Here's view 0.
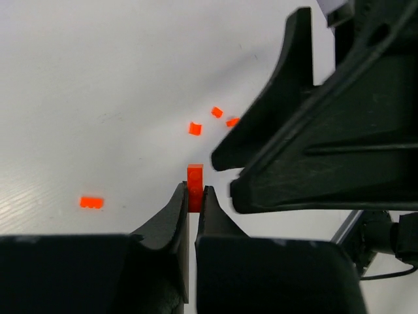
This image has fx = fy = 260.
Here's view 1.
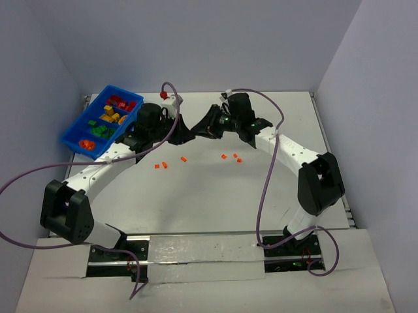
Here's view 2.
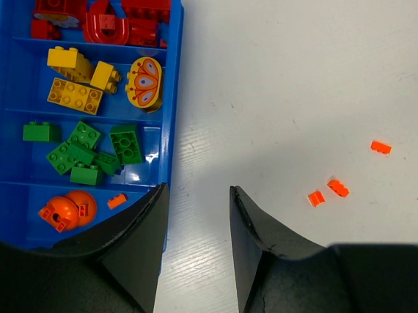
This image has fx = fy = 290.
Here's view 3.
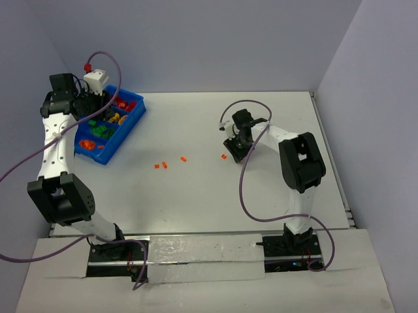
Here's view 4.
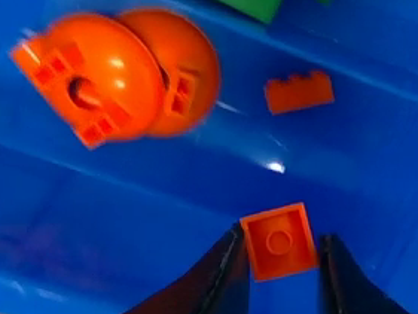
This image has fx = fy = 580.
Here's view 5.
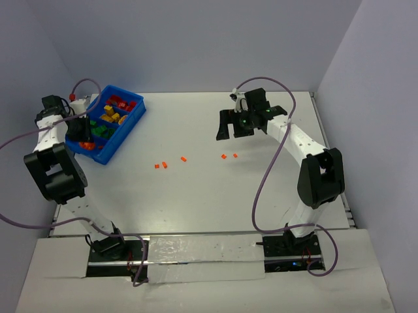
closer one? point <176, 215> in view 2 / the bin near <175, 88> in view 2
the bin near <175, 88> in view 2
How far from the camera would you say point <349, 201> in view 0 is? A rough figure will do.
100 mm
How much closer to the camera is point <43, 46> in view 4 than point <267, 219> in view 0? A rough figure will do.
215 mm
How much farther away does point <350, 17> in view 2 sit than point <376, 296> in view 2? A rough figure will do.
365 mm
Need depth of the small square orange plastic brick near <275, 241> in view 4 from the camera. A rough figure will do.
145 mm
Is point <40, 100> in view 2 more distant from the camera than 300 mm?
yes
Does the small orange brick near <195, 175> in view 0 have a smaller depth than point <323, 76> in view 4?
yes
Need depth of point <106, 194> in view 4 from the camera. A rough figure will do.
228 mm
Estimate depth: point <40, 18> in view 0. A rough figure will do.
302 mm
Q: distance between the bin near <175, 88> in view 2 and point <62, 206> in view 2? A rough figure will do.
203 mm
